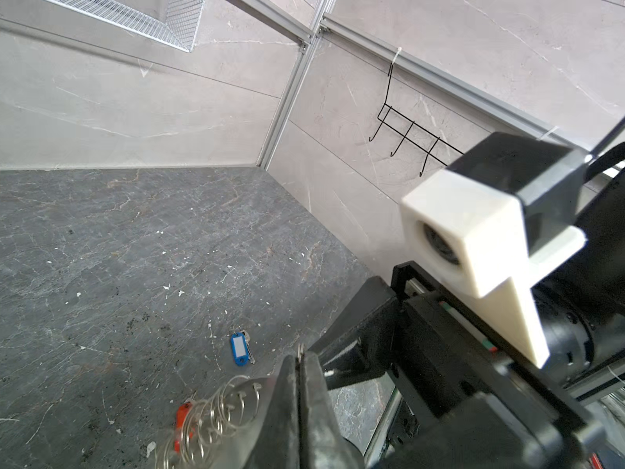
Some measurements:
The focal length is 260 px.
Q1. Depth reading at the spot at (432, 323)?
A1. 131 millimeters

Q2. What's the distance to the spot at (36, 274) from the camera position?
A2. 347 millimeters

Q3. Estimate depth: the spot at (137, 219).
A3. 498 millimeters

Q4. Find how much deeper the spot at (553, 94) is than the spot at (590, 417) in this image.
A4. 448 millimeters

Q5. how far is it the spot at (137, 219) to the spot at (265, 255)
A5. 269 millimeters

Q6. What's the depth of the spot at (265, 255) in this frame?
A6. 607 millimeters

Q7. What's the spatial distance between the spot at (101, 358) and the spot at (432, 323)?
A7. 386 millimeters

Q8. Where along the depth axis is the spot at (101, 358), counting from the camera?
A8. 321 millimeters

